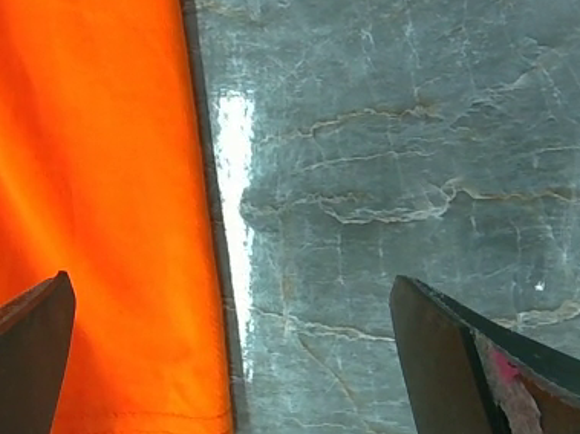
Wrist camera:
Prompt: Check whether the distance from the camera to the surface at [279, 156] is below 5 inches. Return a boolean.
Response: False

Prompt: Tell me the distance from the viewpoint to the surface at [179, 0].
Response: 8 inches

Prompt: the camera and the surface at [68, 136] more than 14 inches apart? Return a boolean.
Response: False

